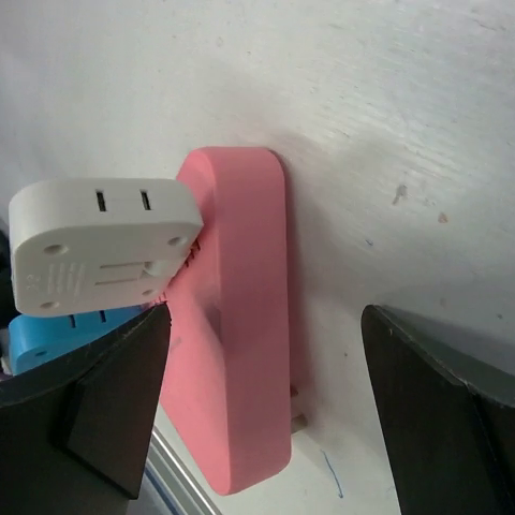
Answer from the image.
As seen in the frame, should the white adapter be carried up or down to reach the pink triangular socket block near 224,399? Down.
Horizontally, is the gripper to the left or right of the white adapter in the frame? Right.
Looking at this photo, which direction (right or left) should the gripper shift to avoid the pink triangular socket block near 224,399? Right.
